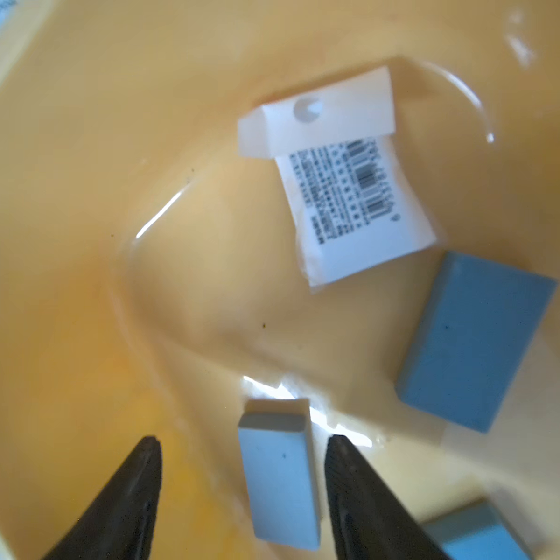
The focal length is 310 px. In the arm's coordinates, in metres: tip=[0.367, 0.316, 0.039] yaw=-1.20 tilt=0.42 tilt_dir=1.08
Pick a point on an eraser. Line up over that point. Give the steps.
Eraser: at (280, 477)
Going straight down, the gripper lands at: (251, 422)
Offset right in the image: about 0.011 m
Offset up in the image: about -0.017 m
Image right, in the arm's axes = (cos(yaw), sin(yaw)) = (cos(-1.20), sin(-1.20)) = (0.362, -0.932)
Image up, in the arm's axes = (-sin(yaw), cos(yaw)) = (0.932, 0.362)
Move = offset right * image right + offset up * image up = 0.011 * (0.362, -0.932) + (-0.017) * (0.932, 0.362) = (-0.012, -0.016) m
Target = tip + move = (0.367, 0.316) + (-0.012, -0.016) = (0.355, 0.300) m
Length of the move = sqrt((-0.012)^2 + (-0.016)^2) = 0.02000 m
Lined up already (within 0.02 m)? 0.02000 >= 0.02, so no
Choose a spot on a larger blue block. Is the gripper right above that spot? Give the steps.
Larger blue block: at (474, 339)
Going straight down, the gripper lands at: (251, 422)
Offset right in the image: about 0.063 m
Offset up in the image: about 0.037 m
Image right, in the arm's axes = (cos(yaw), sin(yaw)) = (cos(-1.20), sin(-1.20)) = (0.362, -0.932)
Image up, in the arm's axes = (-sin(yaw), cos(yaw)) = (0.932, 0.362)
Move = offset right * image right + offset up * image up = 0.063 * (0.362, -0.932) + 0.037 * (0.932, 0.362) = (0.057, -0.045) m
Target = tip + move = (0.367, 0.316) + (0.057, -0.045) = (0.424, 0.271) m
Length of the move = sqrt(0.057^2 + (-0.045)^2) = 0.073 m
Lined up (within 0.02 m)? 0.073 >= 0.02, so no
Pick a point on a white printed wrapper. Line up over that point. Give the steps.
White printed wrapper: at (353, 204)
Going straight down, the gripper lands at: (251, 422)
Offset right in the image: about 0.030 m
Offset up in the image: about 0.071 m
Image right, in the arm's axes = (cos(yaw), sin(yaw)) = (cos(-1.20), sin(-1.20)) = (0.362, -0.932)
Image up, in the arm's axes = (-sin(yaw), cos(yaw)) = (0.932, 0.362)
Move = offset right * image right + offset up * image up = 0.030 * (0.362, -0.932) + 0.071 * (0.932, 0.362) = (0.077, -0.002) m
Target = tip + move = (0.367, 0.316) + (0.077, -0.002) = (0.444, 0.314) m
Length of the move = sqrt(0.077^2 + (-0.002)^2) = 0.077 m
Lined up already (within 0.02 m)? 0.077 >= 0.02, so no
